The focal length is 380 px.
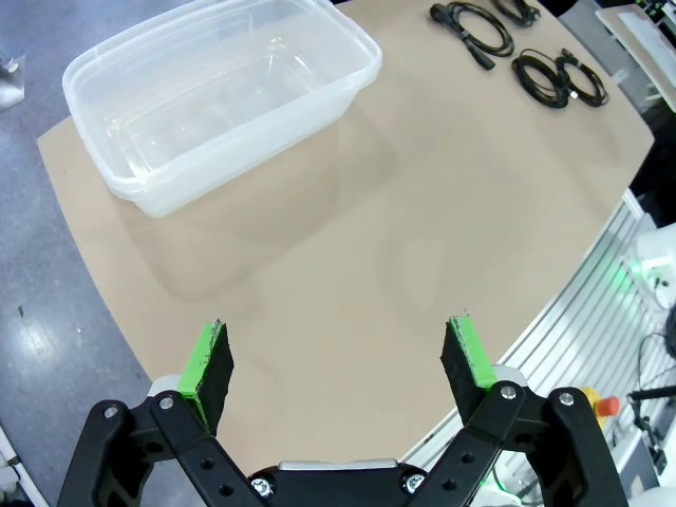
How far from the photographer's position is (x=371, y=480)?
0.249 ft

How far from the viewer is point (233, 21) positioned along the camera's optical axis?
0.428 metres

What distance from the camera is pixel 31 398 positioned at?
961mm

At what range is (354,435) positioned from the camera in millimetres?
382

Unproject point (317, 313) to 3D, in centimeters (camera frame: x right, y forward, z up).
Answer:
(-2.1, 41.3, -5.8)

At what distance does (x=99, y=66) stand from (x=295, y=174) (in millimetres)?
277

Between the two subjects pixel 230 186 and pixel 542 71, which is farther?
pixel 542 71

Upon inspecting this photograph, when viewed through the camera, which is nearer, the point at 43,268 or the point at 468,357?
the point at 468,357

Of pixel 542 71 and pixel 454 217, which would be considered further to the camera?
pixel 542 71

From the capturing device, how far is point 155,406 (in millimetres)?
96

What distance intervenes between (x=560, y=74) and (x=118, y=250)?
34.37 inches

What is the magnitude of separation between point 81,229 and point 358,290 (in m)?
0.334

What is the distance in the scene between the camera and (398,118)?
20.46 inches

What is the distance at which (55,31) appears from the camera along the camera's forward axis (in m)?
1.409

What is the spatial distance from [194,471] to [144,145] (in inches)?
17.09

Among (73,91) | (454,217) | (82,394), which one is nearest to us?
(73,91)

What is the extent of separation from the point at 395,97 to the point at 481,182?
0.583 feet

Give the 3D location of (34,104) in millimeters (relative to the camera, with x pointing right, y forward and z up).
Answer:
(-1415, 1273, 728)

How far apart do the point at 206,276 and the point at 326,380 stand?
0.562ft

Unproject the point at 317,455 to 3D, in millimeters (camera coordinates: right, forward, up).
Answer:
(-21, 367, -206)

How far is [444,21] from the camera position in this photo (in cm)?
60.8

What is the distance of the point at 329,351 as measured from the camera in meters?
0.403

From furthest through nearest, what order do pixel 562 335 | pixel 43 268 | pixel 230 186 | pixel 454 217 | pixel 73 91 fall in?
pixel 43 268 > pixel 562 335 > pixel 454 217 > pixel 230 186 > pixel 73 91
